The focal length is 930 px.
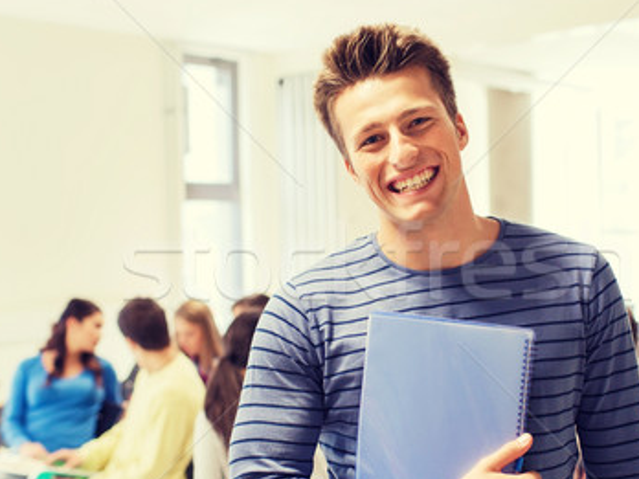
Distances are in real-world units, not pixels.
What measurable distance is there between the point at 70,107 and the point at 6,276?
1.28 m

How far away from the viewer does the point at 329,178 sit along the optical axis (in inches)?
303

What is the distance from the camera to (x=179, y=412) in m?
3.36

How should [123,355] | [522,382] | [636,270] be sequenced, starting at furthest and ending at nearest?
[636,270], [123,355], [522,382]

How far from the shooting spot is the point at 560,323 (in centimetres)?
104

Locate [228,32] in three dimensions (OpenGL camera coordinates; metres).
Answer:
(-0.67, 1.53, -6.96)

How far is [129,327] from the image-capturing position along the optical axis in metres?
3.56

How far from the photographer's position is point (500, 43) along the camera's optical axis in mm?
6503

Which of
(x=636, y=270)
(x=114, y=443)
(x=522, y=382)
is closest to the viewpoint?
(x=522, y=382)

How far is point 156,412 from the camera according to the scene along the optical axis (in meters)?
3.36

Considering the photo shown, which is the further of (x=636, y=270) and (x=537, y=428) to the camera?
(x=636, y=270)

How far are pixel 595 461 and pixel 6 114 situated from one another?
19.4 ft

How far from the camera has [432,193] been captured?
104 centimetres

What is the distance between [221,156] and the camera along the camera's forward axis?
7862 millimetres

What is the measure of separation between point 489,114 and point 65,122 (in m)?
4.30

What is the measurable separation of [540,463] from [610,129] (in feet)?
35.1

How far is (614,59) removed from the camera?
333 inches

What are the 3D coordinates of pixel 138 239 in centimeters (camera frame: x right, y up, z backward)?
(-135, 0, -706)

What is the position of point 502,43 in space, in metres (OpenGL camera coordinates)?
(1.28, 1.38, -6.49)

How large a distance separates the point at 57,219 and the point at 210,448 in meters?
4.03

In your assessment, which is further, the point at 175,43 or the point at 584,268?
the point at 175,43

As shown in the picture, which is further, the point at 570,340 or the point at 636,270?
the point at 636,270

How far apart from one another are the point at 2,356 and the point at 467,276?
227 inches
